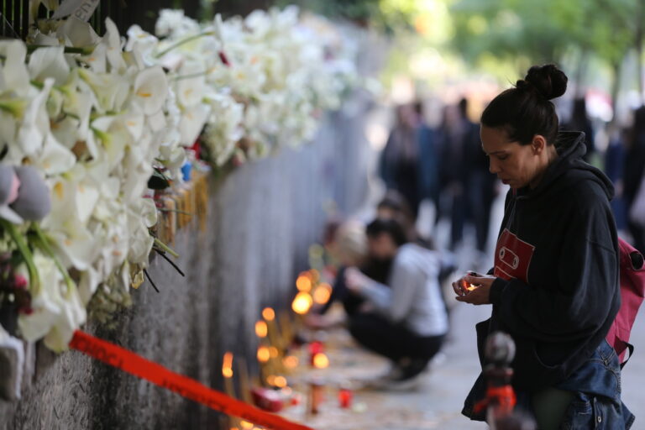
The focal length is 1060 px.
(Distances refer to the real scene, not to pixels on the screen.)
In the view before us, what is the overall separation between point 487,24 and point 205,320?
1106 inches

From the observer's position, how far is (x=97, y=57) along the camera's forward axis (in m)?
2.77

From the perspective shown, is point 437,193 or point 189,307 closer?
point 189,307

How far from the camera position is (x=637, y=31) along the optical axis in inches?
715

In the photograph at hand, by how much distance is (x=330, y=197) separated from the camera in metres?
15.0

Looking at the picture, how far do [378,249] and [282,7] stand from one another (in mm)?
2551

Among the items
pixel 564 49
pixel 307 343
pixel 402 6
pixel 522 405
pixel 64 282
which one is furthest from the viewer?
pixel 564 49

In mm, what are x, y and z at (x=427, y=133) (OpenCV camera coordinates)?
(1395, -1081, 14203)

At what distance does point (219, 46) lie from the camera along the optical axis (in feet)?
16.3

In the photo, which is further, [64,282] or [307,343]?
[307,343]

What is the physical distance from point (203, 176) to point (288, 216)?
4.67 meters

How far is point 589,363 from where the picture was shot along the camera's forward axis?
10.7 feet

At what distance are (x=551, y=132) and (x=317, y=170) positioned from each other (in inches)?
383

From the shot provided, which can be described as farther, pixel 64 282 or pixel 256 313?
pixel 256 313

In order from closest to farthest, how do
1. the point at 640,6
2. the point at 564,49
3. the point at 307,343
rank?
the point at 307,343 < the point at 640,6 < the point at 564,49

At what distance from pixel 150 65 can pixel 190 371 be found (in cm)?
248

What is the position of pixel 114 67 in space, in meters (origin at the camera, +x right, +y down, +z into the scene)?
(-0.54, -0.39, 2.79)

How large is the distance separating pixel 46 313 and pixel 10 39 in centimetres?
64

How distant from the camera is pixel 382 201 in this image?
392 inches

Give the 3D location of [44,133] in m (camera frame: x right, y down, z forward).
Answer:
(-0.64, -0.19, 2.45)

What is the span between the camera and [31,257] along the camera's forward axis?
2.43 metres

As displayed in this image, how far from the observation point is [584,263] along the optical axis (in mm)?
3025

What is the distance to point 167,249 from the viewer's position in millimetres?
3260
